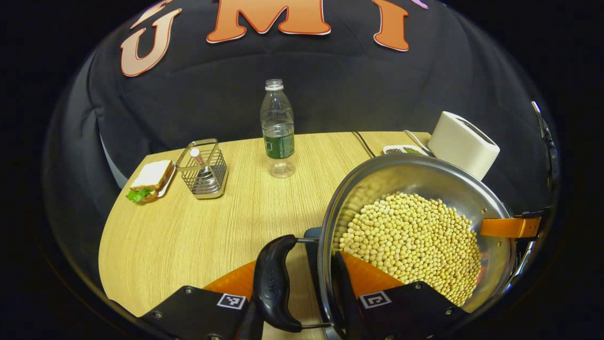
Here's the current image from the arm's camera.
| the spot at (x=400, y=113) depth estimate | 0.45 m |
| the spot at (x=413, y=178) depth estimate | 0.19 m |
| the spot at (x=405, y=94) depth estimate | 0.41 m |
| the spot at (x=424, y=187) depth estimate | 0.19 m |
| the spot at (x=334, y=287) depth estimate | 0.08 m |
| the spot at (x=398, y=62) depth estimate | 0.34 m |
